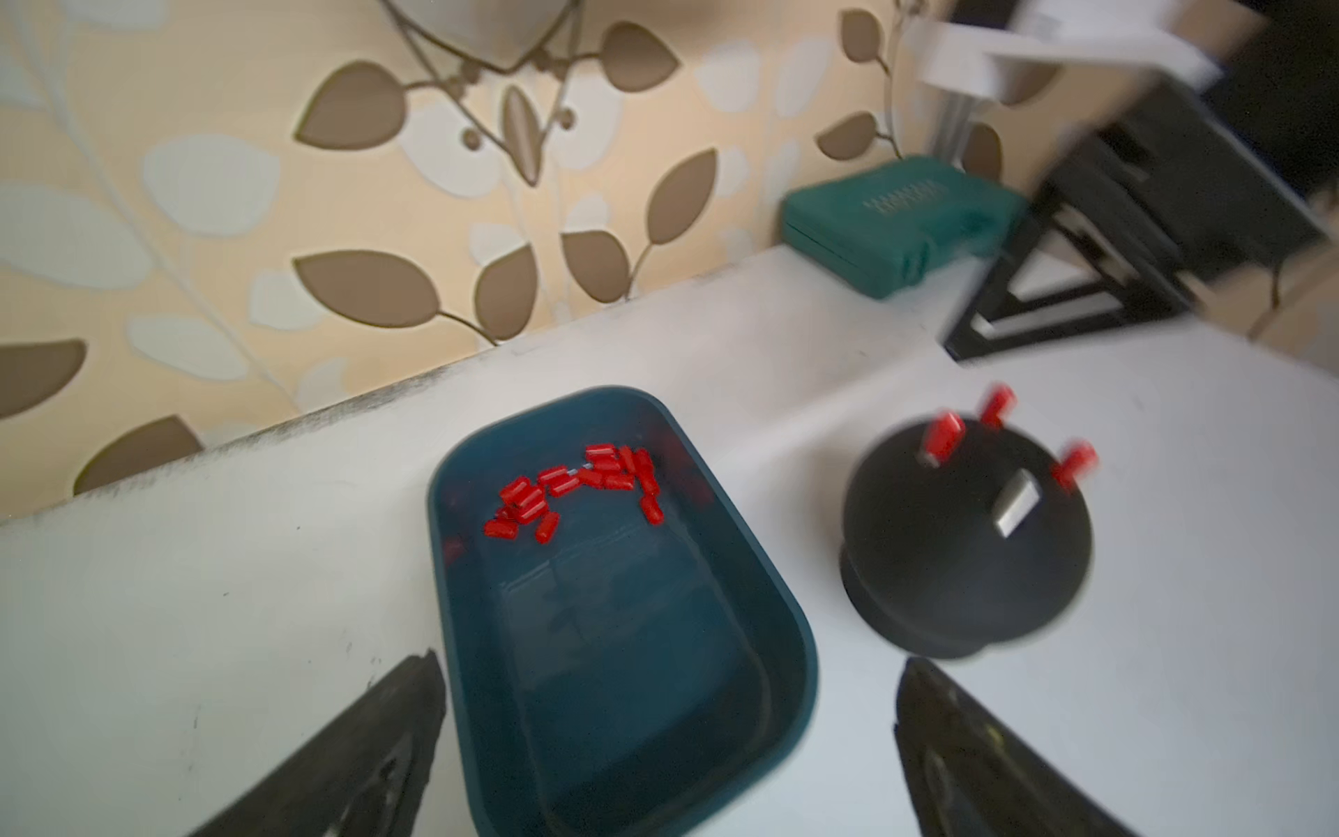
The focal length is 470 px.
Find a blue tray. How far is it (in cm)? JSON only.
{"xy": [634, 658], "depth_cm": 28.1}
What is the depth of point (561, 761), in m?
0.250
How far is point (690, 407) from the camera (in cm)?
42.3
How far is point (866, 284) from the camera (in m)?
0.522
